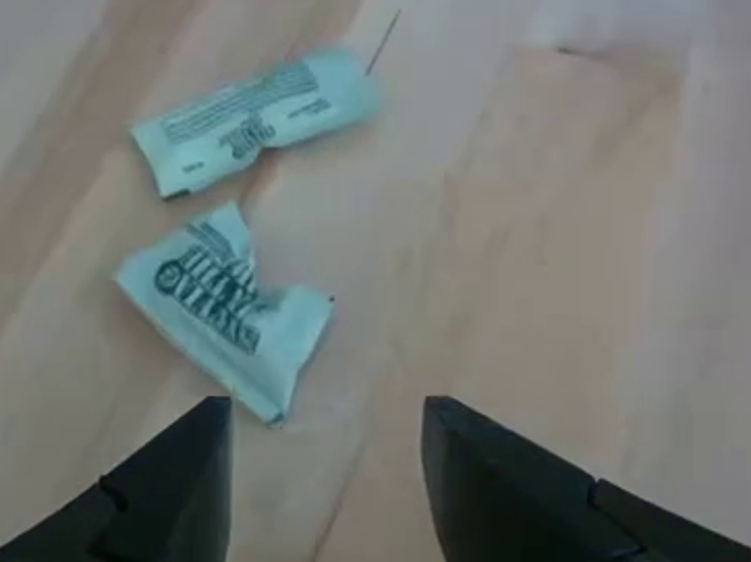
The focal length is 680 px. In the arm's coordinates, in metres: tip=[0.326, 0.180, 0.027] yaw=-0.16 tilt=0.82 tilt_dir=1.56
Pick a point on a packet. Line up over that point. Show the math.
Packet: pixel (247, 330)
Going straight down, the gripper lands at: (355, 477)
Offset right in the image ~ -0.020 m
Offset up in the image ~ 0.030 m
Image right, in the arm's axes = (cos(yaw), sin(yaw)) = (cos(-0.16), sin(-0.16)) = (0.987, -0.159)
Image up, in the arm's axes = (-sin(yaw), cos(yaw)) = (0.159, 0.987)
Move = offset right * image right + offset up * image up = -0.020 * (0.987, -0.159) + 0.030 * (0.159, 0.987) = (-0.015, 0.033) m
Goal = tip + move = (0.326, 0.180) + (-0.015, 0.033) = (0.311, 0.213) m
Distance to move = sqrt((-0.015)**2 + 0.033**2) = 0.036 m
Lined up before the move (within 0.02 m)? 0.036 >= 0.02, so no
